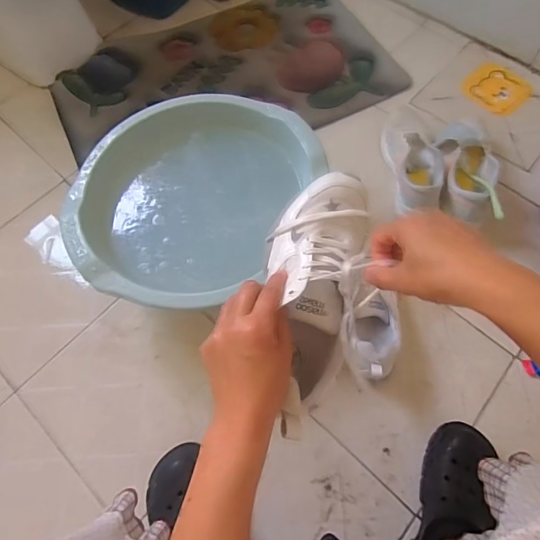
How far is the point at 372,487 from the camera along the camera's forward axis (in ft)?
2.121

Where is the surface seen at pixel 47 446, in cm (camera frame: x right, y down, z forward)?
(-34.2, 26.9, 70.4)

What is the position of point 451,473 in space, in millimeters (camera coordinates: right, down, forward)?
(253, 279, 590)

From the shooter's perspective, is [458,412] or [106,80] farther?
[106,80]

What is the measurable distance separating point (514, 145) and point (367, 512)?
77.0 centimetres

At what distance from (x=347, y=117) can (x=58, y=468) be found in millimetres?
841

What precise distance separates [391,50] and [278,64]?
0.286 metres

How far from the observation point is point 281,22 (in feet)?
3.332

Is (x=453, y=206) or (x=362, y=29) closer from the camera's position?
(x=453, y=206)

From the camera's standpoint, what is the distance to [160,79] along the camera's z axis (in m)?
0.981

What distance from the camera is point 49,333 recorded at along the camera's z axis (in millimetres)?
783

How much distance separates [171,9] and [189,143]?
1.897 ft

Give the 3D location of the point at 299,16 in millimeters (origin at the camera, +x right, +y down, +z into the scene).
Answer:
(77, -660, 1022)

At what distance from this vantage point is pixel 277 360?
0.361 metres

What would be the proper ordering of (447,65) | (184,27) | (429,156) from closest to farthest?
(429,156) → (447,65) → (184,27)

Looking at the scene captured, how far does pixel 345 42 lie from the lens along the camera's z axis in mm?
975

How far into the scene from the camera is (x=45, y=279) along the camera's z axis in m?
0.813

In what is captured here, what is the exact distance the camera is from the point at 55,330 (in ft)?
2.571

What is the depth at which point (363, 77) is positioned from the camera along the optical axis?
94.8cm

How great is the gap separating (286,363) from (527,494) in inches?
10.88

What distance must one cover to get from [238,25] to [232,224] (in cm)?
56.1

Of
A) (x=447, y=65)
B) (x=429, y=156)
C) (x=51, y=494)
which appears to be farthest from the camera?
(x=447, y=65)

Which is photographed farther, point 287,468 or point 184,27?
point 184,27
